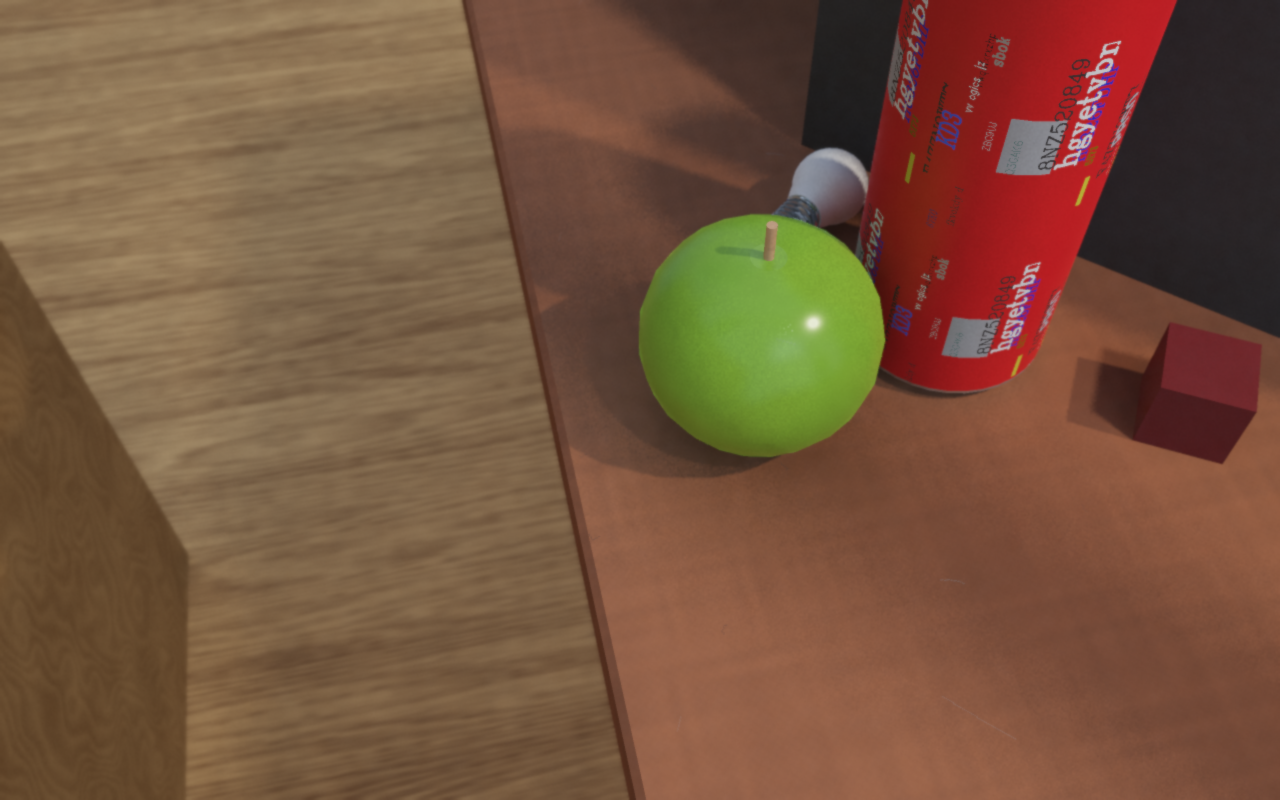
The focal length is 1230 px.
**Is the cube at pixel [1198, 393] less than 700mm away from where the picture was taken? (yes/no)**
yes

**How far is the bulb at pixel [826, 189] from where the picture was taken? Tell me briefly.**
Depth: 346mm.

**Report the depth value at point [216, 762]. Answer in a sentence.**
It's about 1050mm away.

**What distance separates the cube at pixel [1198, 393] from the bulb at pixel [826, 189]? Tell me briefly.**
About 112mm apart.

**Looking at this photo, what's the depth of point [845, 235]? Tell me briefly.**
Approximately 360mm.

